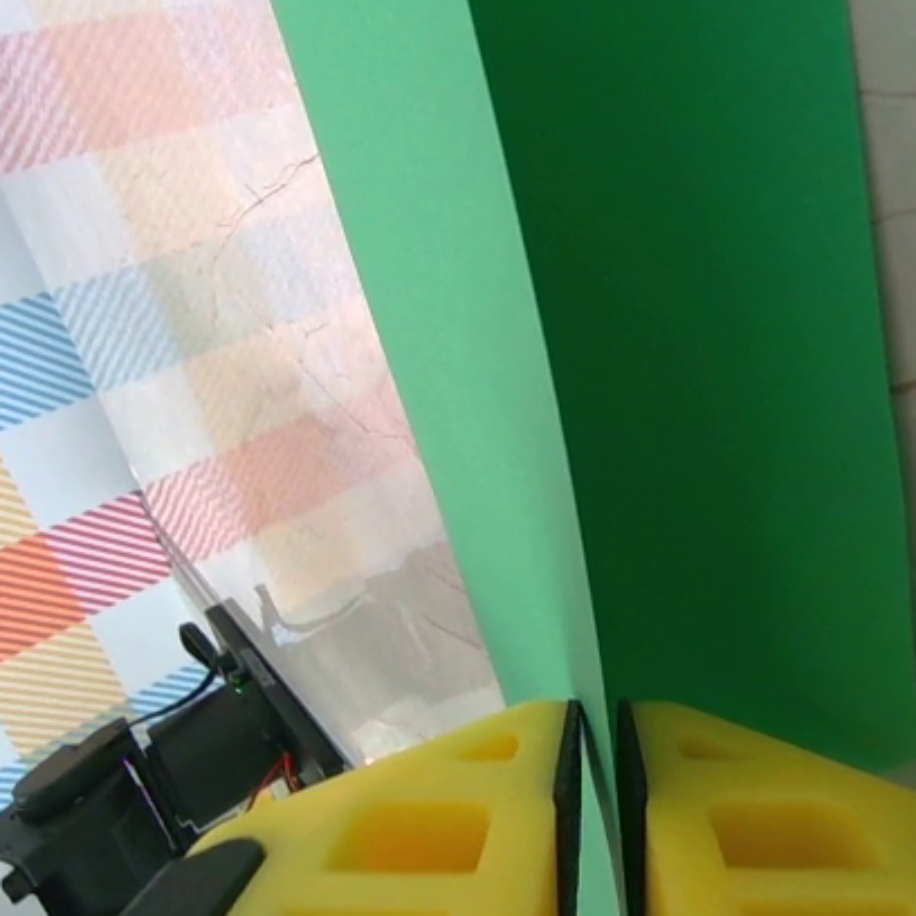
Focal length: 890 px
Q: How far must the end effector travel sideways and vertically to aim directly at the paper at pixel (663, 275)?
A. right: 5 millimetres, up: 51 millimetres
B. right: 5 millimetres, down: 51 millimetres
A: A.
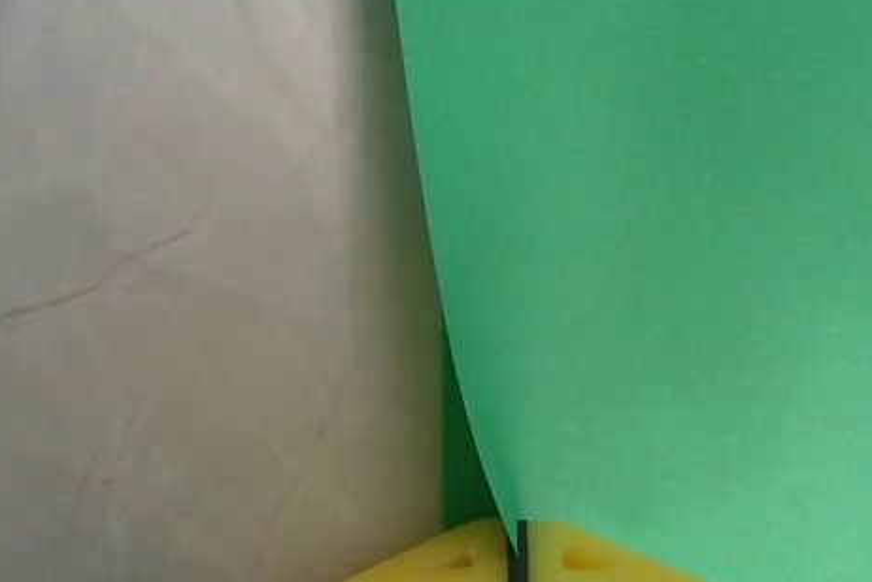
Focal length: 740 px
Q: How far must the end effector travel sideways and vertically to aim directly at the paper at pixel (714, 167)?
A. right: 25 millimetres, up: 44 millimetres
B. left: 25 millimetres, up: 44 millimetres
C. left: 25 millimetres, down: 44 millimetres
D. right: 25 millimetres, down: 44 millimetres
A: A.
